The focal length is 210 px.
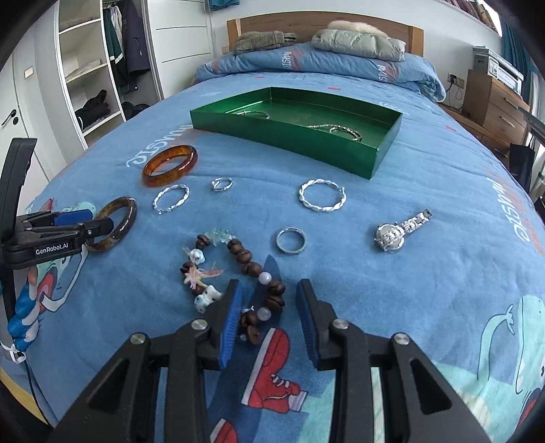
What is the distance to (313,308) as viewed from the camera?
8.6cm

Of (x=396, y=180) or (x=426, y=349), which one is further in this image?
(x=396, y=180)

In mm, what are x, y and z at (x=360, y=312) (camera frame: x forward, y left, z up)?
(106, -52, -48)

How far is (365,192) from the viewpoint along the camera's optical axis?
0.567 ft

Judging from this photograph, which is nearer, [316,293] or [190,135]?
[316,293]

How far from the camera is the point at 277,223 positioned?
15.4 centimetres

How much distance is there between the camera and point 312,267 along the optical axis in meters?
0.13

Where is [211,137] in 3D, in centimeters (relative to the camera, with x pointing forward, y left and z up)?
(28.0, 8.6, 13.6)

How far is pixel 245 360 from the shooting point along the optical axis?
9.4cm

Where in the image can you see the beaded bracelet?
[235,276]

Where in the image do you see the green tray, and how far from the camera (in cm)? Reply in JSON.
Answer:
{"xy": [371, 158], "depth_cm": 17.0}

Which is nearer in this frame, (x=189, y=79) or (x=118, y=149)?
(x=118, y=149)

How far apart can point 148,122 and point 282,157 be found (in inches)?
19.20

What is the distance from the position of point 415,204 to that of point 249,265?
158 millimetres

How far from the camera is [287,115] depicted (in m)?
0.33

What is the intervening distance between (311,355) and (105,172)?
39.3cm

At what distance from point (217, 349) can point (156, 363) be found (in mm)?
27

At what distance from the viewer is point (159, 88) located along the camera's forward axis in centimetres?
109.5

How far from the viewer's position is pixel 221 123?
26.8cm
